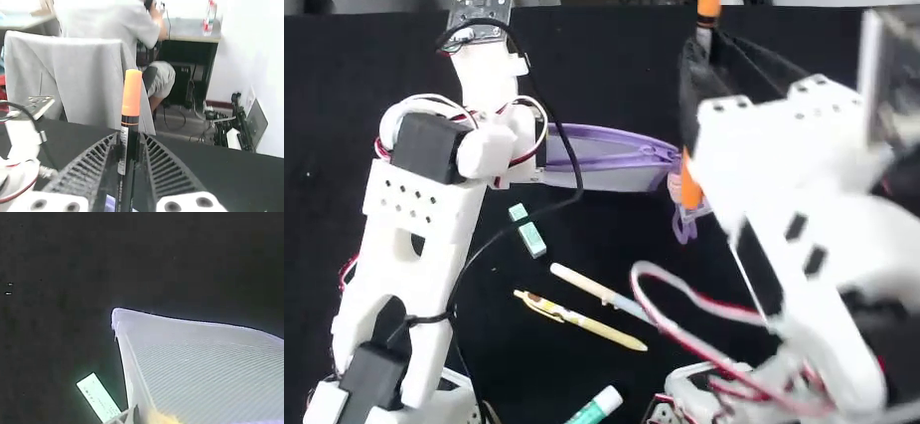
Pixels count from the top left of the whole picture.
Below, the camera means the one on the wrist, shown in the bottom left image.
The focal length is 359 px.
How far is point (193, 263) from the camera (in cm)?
32.6
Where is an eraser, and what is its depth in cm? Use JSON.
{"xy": [98, 397], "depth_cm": 29.6}
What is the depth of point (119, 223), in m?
0.316
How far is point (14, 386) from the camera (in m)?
0.288
